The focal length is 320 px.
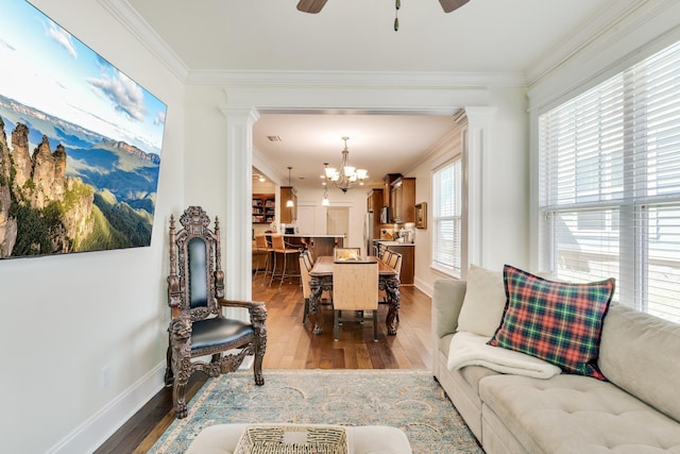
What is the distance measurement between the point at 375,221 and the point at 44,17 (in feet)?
27.7

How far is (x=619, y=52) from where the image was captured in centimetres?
199

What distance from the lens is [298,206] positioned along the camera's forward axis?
36.1 ft

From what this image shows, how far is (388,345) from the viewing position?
334cm

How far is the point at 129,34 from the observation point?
83.5 inches

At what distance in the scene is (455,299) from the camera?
237 cm

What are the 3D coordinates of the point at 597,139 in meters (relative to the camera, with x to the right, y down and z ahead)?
(1.77, -0.60, 2.20)

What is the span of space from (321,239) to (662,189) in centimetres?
606

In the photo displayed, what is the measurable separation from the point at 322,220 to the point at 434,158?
233 inches

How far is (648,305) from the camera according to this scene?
1873 millimetres

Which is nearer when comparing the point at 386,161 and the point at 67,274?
the point at 67,274

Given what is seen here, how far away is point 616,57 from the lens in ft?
6.61

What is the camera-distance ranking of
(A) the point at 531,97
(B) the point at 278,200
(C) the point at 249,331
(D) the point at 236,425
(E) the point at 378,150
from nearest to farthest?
(D) the point at 236,425 → (C) the point at 249,331 → (A) the point at 531,97 → (E) the point at 378,150 → (B) the point at 278,200

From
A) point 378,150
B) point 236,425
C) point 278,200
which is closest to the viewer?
point 236,425

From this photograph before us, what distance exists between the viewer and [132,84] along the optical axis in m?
1.92

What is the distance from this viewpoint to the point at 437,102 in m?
2.90

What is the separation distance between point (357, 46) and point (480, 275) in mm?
1933

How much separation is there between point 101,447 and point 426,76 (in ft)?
11.6

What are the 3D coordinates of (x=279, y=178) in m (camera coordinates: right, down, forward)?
(-1.57, -1.28, 8.40)

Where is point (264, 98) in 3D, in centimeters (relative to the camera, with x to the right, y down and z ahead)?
(-69, -116, 289)

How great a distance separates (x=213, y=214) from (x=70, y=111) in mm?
1472

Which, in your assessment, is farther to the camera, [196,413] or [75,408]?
[196,413]

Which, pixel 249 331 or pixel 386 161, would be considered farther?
pixel 386 161
